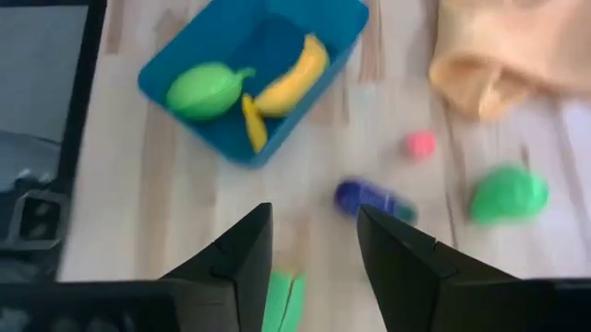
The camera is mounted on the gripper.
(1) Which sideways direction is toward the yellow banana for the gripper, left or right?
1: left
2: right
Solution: 1: left
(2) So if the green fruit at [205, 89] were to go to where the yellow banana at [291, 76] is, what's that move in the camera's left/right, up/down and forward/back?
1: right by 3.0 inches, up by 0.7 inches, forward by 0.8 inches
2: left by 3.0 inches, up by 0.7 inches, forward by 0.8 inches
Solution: 1: right by 3.0 inches, up by 0.7 inches, forward by 0.8 inches
